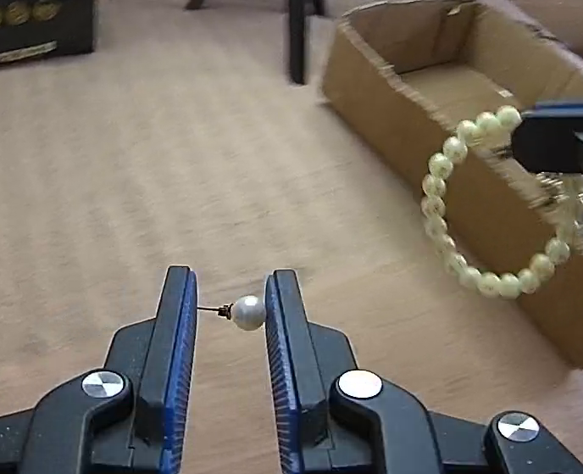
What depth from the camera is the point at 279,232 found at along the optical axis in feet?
0.900

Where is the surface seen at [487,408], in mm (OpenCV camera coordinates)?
(94, 84, 229)

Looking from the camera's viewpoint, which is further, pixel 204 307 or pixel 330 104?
pixel 330 104

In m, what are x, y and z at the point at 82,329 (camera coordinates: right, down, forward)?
(-0.090, 0.043, 0.216)

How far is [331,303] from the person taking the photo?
25.1 cm

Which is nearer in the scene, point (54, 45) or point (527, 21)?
point (54, 45)

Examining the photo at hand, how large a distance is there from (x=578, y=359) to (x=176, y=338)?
0.237 m

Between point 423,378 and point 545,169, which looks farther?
point 423,378

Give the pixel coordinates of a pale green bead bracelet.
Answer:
[449, 203]

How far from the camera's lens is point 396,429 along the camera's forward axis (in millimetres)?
75

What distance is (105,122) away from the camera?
30.2cm

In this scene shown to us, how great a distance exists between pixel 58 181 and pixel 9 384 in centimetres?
12.1

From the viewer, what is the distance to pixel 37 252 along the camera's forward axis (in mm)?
235

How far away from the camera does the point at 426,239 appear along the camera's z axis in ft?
0.952

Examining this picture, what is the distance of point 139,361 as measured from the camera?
0.088 metres

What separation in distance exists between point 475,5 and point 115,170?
31.4cm

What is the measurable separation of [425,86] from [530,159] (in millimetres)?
262

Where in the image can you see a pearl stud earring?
(247, 313)

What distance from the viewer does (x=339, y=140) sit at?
0.332 m
